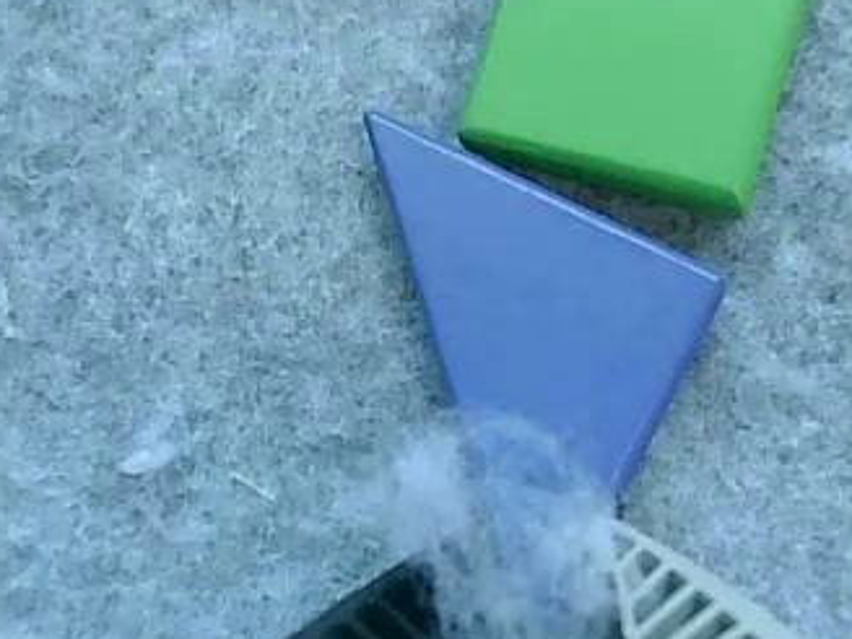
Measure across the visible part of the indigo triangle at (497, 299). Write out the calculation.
Actual size ≈ 2.6 cm
Opposite edges: (449, 398), (551, 193)
Size in the image = √((551 − 449)² + (398 − 193)²) = 229 px
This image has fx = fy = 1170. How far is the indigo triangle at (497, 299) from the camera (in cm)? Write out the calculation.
Depth = focal length × actual size / size in the image = 1170 × 2.6 / 229 = 13.3 cm
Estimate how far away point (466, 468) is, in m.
0.122
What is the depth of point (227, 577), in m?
0.138
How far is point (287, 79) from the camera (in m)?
0.146
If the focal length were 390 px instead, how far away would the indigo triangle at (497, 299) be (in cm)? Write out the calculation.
Depth = focal length × actual size / size in the image = 390 × 2.6 / 229 = 4.4 cm
